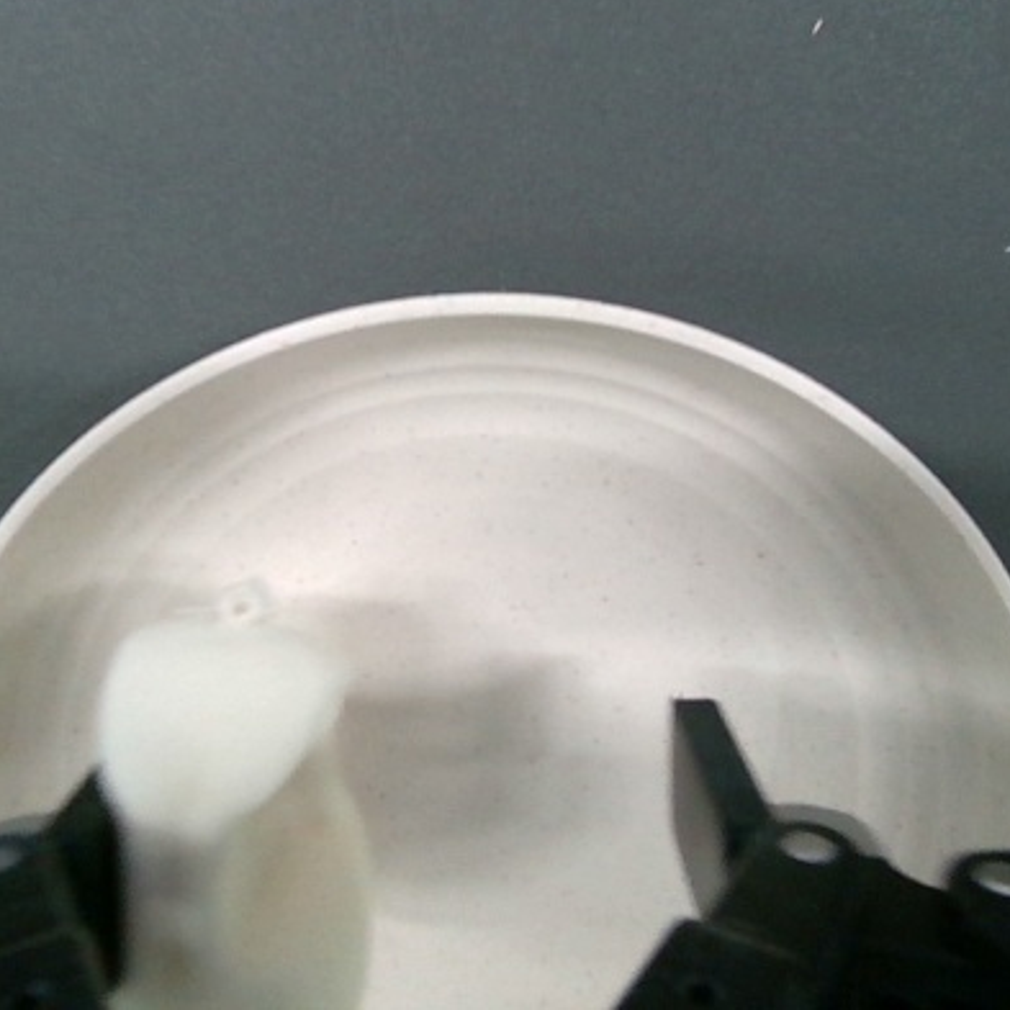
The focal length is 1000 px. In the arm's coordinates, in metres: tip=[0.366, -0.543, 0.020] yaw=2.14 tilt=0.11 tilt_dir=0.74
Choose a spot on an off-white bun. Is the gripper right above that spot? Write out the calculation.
Off-white bun: pixel (219, 779)
Going straight down, the gripper lands at: (438, 711)
Offset right in the image ≈ -0.028 m
Offset up in the image ≈ 0.016 m, after correcting for the viewing angle (in raw pixels, the point is below the landing spot)
Image right, in the arm's axes = (cos(yaw), sin(yaw)) = (cos(2.14), sin(2.14)) = (-0.539, 0.842)
Image up, in the arm's axes = (-sin(yaw), cos(yaw)) = (-0.842, -0.539)
Move = offset right × image right + offset up × image up = -0.028 × (-0.539, 0.842) + 0.016 × (-0.842, -0.539) = (0.002, -0.032) m
Target = tip + move = (0.366, -0.543) + (0.002, -0.032) = (0.368, -0.575) m
Distance to move = √(0.002² + (-0.032)²) = 0.032 m
Lined up (within 0.02 m)? 0.032 ≥ 0.02, so no
